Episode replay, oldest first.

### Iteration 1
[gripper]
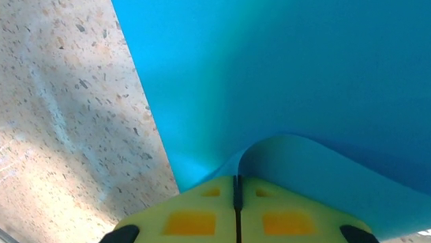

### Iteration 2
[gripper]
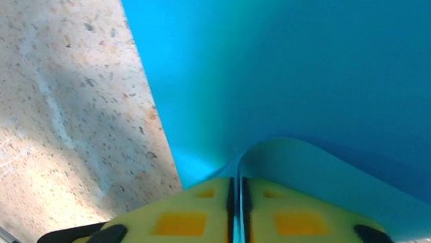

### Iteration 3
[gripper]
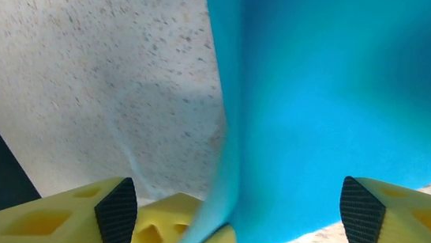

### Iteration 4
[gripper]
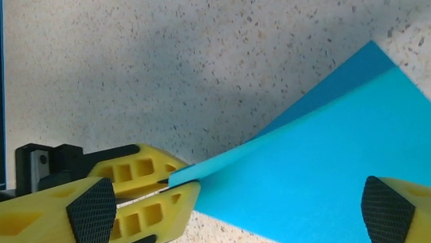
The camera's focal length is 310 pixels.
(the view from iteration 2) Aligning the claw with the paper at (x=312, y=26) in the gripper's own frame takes 1 inch right and 2 inches up.
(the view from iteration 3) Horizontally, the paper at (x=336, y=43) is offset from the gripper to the right.
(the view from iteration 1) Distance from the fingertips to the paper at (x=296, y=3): 2 inches.
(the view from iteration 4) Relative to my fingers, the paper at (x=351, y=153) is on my right.
